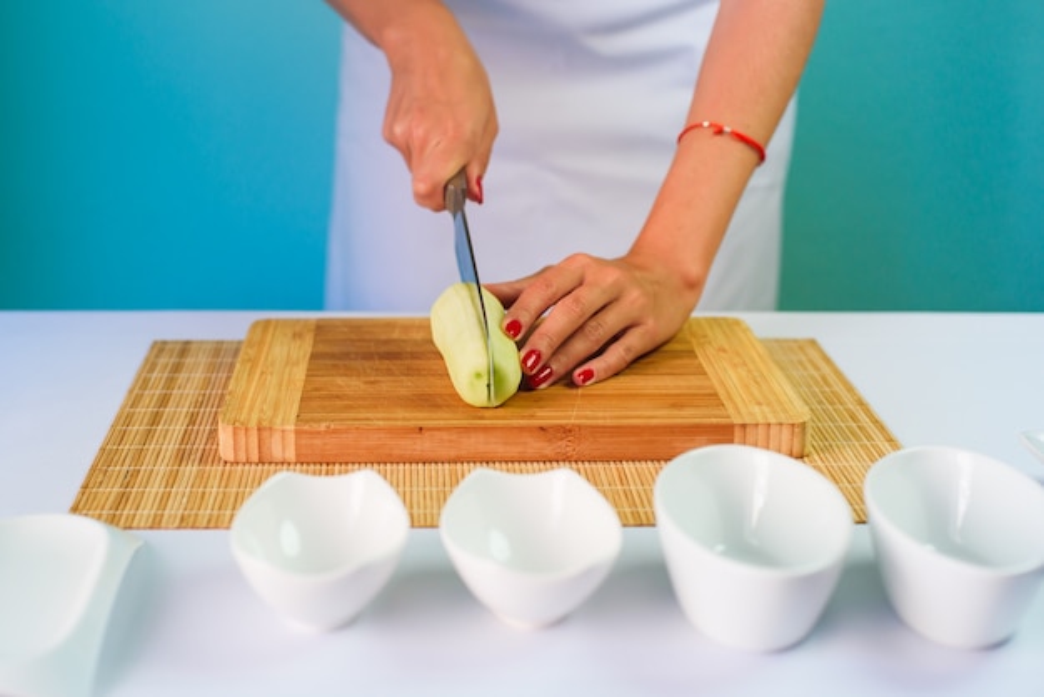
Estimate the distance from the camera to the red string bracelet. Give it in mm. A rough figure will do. 1332
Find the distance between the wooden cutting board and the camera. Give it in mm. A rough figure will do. 1133
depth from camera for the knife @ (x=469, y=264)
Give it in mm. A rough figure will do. 1206
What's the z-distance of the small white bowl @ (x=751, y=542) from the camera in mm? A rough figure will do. 1021
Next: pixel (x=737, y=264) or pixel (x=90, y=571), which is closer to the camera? pixel (x=90, y=571)
